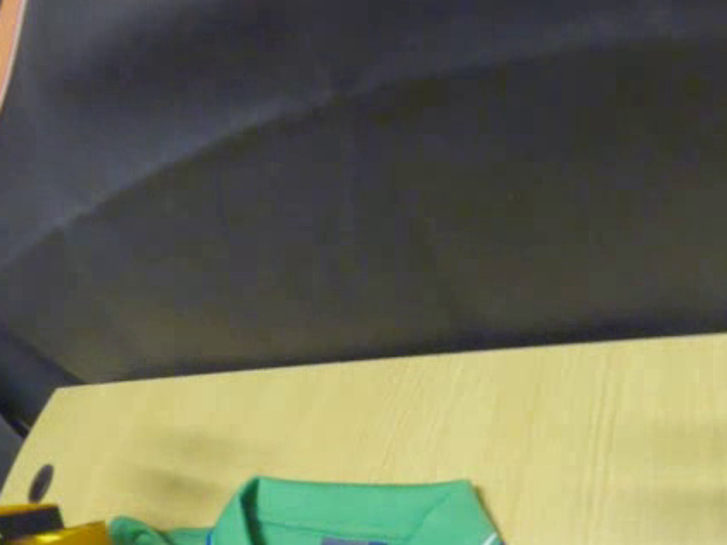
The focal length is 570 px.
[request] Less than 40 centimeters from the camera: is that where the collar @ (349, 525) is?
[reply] Yes.
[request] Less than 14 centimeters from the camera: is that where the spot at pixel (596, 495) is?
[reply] No.
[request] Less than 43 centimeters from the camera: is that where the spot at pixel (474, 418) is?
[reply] Yes.
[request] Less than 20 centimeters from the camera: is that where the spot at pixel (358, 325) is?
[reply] No.
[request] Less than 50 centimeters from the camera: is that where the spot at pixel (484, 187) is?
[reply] Yes.
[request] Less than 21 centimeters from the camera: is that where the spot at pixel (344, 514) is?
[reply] No.
